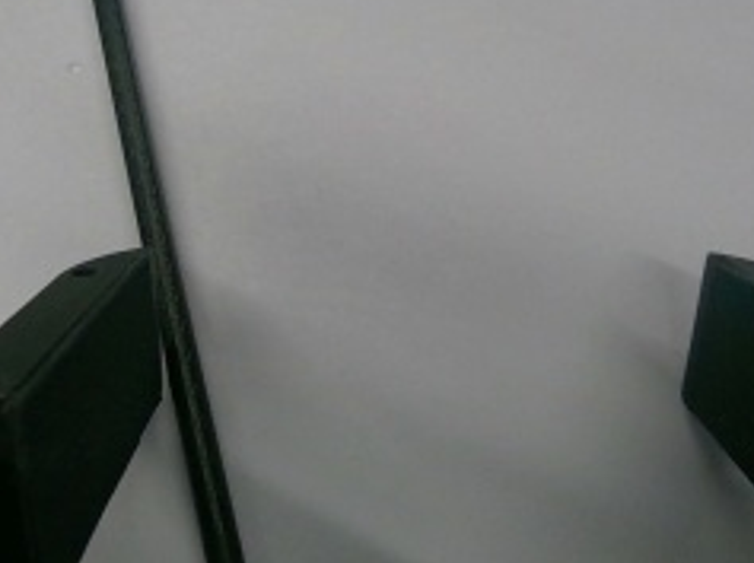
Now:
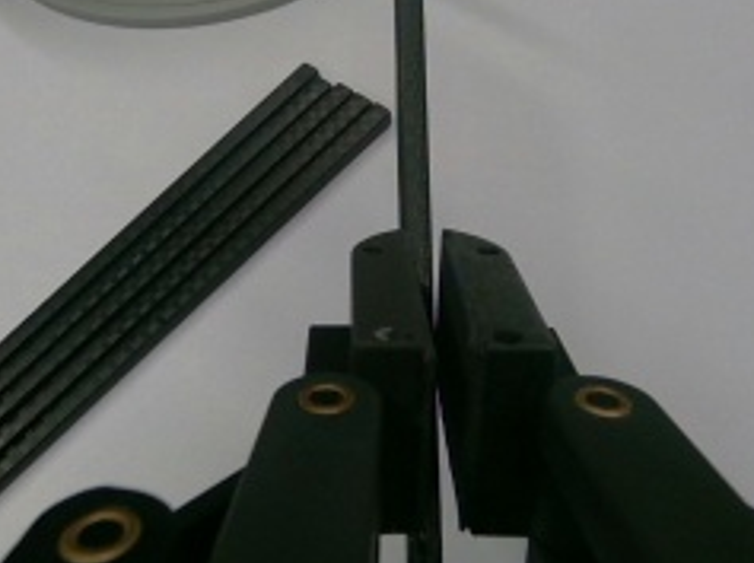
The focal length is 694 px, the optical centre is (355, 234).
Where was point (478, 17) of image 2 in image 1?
out of view
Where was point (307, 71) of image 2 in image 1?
out of view
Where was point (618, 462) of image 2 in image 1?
on the gripper
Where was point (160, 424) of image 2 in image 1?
out of view
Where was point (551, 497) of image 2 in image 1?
on the gripper
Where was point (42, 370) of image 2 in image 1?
out of view
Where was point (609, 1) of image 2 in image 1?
out of view
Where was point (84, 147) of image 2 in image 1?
out of view
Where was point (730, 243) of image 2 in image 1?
out of view
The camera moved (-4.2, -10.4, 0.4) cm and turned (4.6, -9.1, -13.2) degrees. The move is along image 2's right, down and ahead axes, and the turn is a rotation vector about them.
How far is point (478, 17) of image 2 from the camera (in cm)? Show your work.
Match in image 1: out of view, so can't triangulate
Depth by eye ≈ 21.8 cm
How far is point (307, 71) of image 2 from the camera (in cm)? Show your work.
Match in image 1: out of view, so can't triangulate
Depth by eye ≈ 20.2 cm
